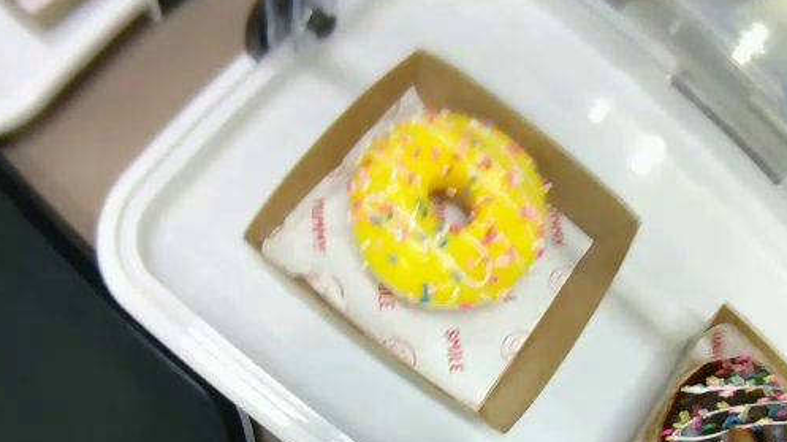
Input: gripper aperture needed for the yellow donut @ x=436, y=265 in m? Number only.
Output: 0.090
